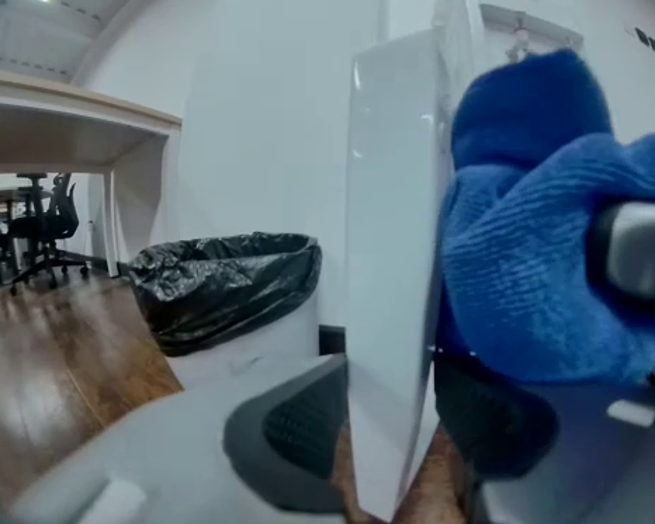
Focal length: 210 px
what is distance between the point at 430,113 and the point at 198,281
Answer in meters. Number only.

0.199

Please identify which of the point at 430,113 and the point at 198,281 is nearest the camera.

point at 430,113

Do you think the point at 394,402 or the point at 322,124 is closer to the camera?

point at 394,402

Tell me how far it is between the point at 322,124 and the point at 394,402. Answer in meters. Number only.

0.433

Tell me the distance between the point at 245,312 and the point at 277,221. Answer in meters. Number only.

0.269

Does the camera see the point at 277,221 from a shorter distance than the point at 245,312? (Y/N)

N

